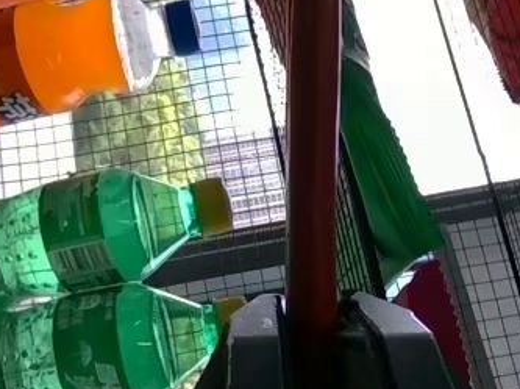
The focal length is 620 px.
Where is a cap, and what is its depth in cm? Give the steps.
Position in the image: (210, 194)
Edge pixels: (206, 180), (220, 233)
Apparent size = sqrt((220 - 206)^2 + (233 - 180)^2) = 55 px
True size: about 2.8 cm
Depth = focal length * true size / apparent size = 620 * 2.8 / 55 = 31.6 cm
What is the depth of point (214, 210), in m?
0.319
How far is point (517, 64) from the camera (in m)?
0.372
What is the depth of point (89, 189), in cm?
30.6
